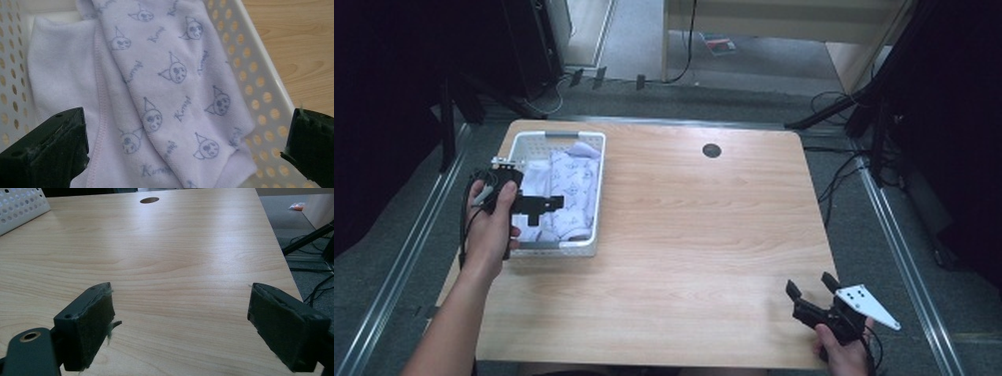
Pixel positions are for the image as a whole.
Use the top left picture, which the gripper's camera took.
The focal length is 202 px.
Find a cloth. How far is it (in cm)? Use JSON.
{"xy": [164, 97], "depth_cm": 17.8}
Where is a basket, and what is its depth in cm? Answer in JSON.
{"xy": [265, 93], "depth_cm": 17.1}
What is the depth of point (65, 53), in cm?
19.0
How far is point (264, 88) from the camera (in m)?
0.173
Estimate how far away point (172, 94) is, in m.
0.182
